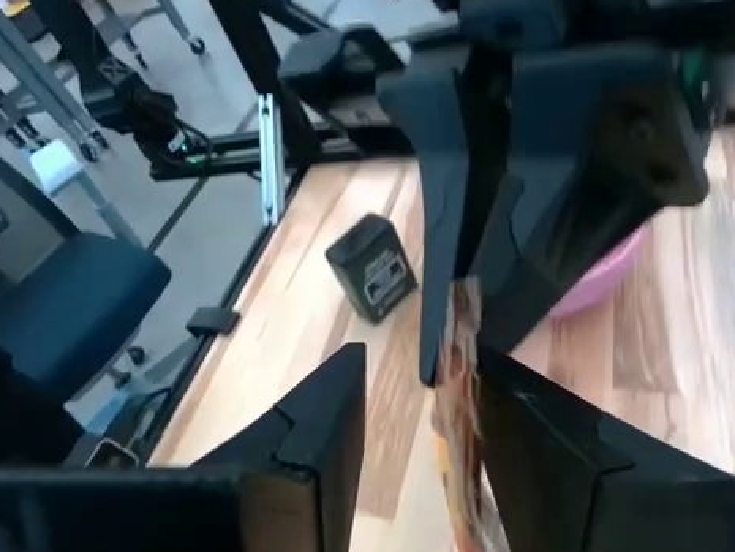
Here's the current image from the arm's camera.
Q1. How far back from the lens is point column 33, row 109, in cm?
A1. approximately 309.5 centimetres

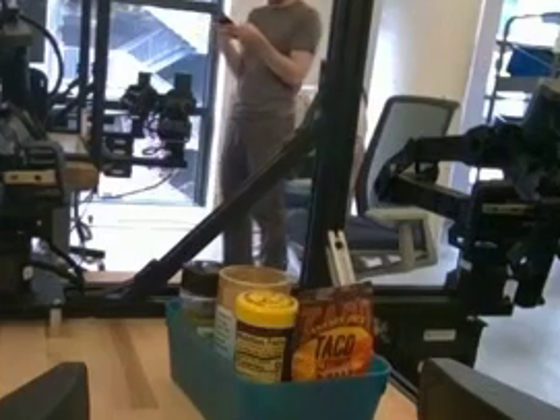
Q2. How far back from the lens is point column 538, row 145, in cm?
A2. approximately 84.3 centimetres

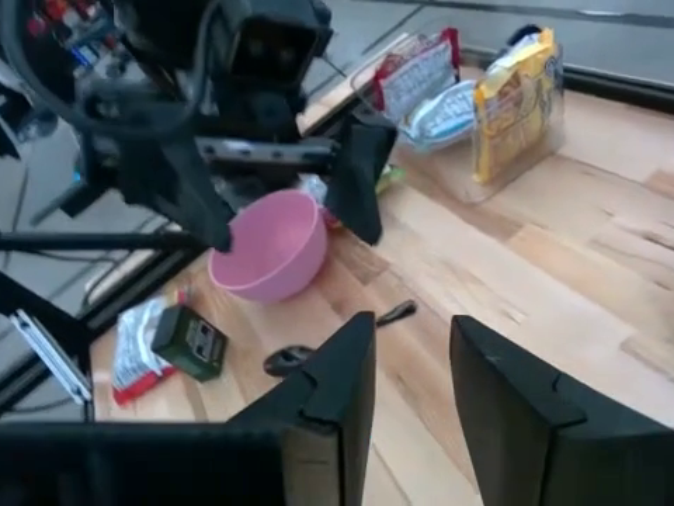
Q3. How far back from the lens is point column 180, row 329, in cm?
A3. approximately 50.4 centimetres

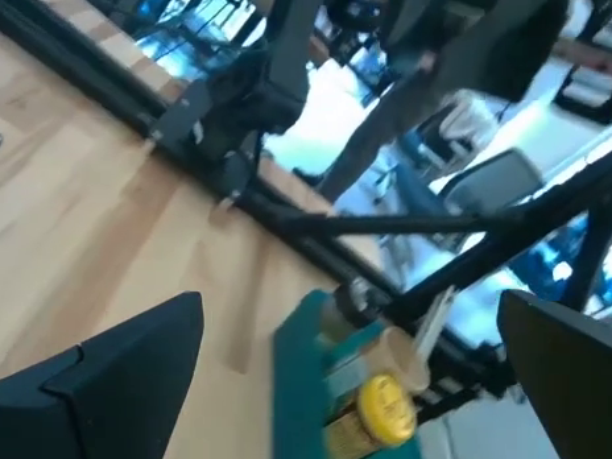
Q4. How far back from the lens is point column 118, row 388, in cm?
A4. approximately 6.9 centimetres

